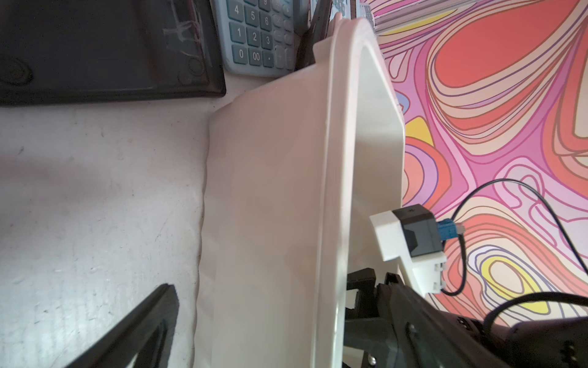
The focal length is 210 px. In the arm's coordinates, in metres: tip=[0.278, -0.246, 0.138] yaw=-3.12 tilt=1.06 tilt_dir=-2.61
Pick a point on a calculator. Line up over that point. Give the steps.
Calculator: at (256, 23)
Going straight down, the gripper lands at: (163, 246)
Gap right in the picture ≈ 0.081 m
Gap up in the picture ≈ 0.198 m
Picture right, in the arm's axes = (cos(yaw), sin(yaw)) = (cos(-3.12), sin(-3.12)) = (-1.000, -0.022)
Picture up, in the arm's axes = (-sin(yaw), cos(yaw)) = (0.022, -1.000)
Move = gap right · picture right + gap up · picture up = 0.081 · (-1.000, -0.022) + 0.198 · (0.022, -1.000) = (-0.077, -0.200) m
Goal = tip + move = (0.278, -0.246) + (-0.077, -0.200) = (0.201, -0.446) m
Length of the move = √((-0.077)² + (-0.200)²) = 0.214 m
Already lined up (within 0.02 m)? 0.214 ≥ 0.02, so no
